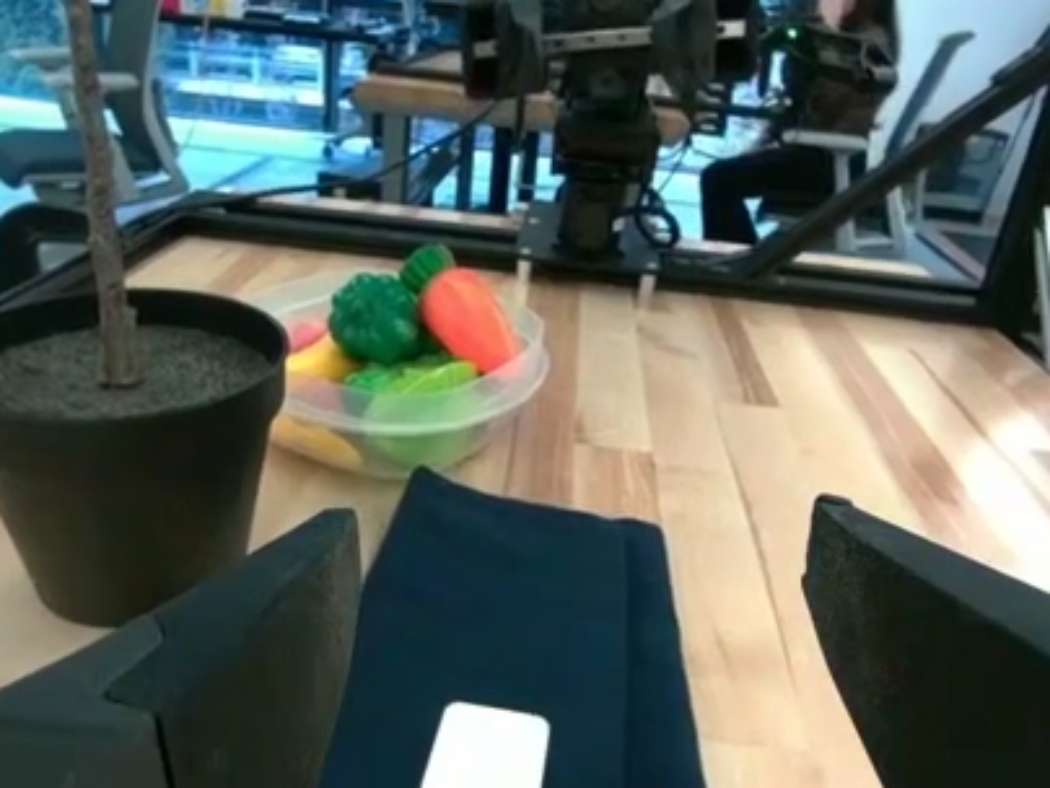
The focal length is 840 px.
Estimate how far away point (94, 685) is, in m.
0.062
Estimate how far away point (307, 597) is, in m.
0.084
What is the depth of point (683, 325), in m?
0.666
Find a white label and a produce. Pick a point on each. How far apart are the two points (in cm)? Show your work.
White label: pixel (488, 768), depth ≈ 26.0 cm
Produce: pixel (421, 333), depth ≈ 45.4 cm
Gap in the image plane ≈ 15.5 cm
Depth gap = 45.4 - 26.0 = 19.4 cm
Straight-line distance = √(gap in the image plane² + depth gap²) = √(15.5² + 19.4²) = 24.8 cm
